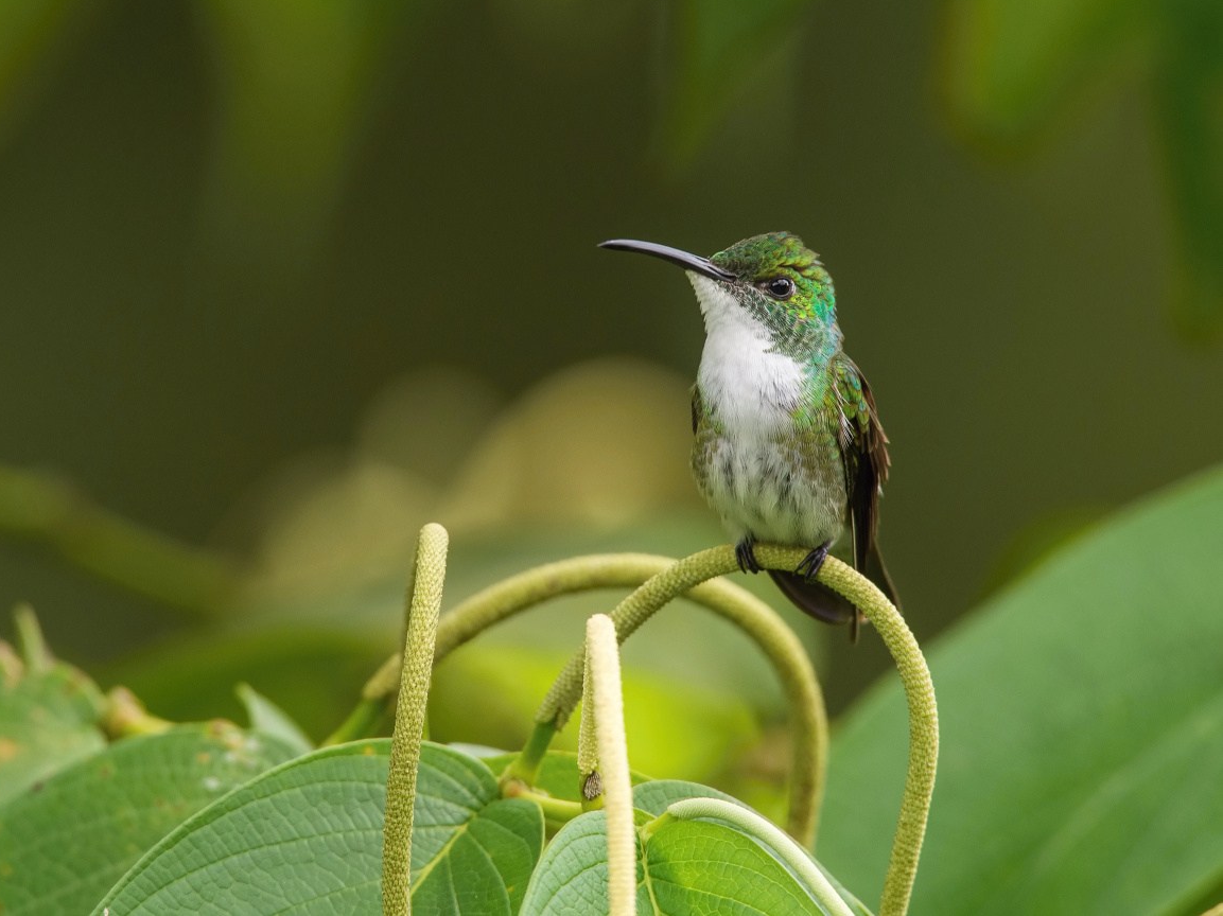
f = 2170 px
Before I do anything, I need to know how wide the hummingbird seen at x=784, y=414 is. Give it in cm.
3.7 cm
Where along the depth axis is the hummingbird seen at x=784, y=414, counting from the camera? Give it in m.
0.432 m
